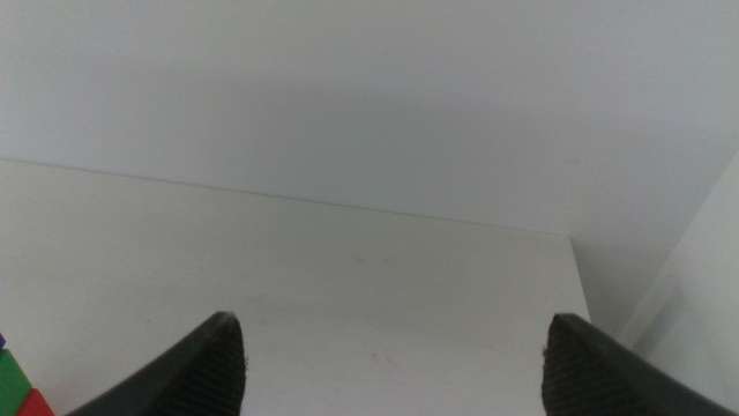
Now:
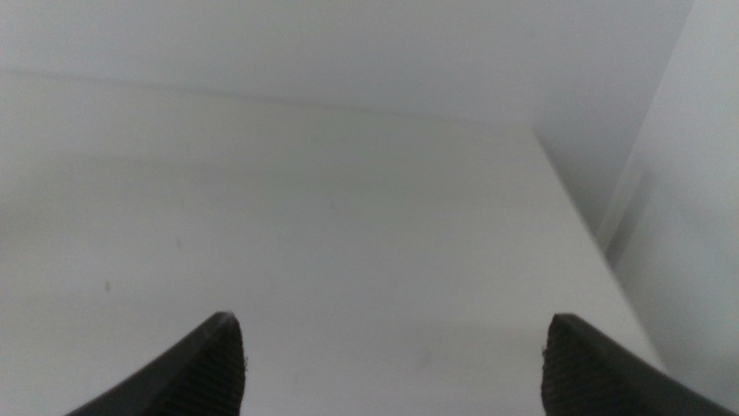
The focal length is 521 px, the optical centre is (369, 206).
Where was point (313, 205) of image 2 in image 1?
[352, 378]
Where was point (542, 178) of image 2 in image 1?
hidden
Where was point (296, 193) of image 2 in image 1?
[337, 362]
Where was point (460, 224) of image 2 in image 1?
[483, 402]
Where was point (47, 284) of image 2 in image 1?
out of view
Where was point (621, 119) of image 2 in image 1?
[656, 243]
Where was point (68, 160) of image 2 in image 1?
[145, 325]
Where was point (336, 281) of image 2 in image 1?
out of view
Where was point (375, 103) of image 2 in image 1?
[415, 221]
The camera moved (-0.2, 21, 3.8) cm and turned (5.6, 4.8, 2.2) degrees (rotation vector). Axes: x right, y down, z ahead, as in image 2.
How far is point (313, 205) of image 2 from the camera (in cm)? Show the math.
Match in image 1: (352, 378)
Lens distortion: small
Corrected for the turn = (352, 378) rotated by (-5.6, -4.8, -2.2) degrees = (314, 439)
Shift in y = 439 − 205 = 234 px
Pixels from centre = 439 − 206 = 233 px
Depth = (focal length × move down − pixels from centre × move ahead) ÷ shift = (521 × 21 − 233 × 3.8) ÷ 234 = (10941 − 885.4) ÷ 234 = 10055.6 ÷ 234 = 43.0 cm
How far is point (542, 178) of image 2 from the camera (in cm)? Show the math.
Match in image 1: hidden, so can't triangulate
Estimated depth ≈ 53.2 cm
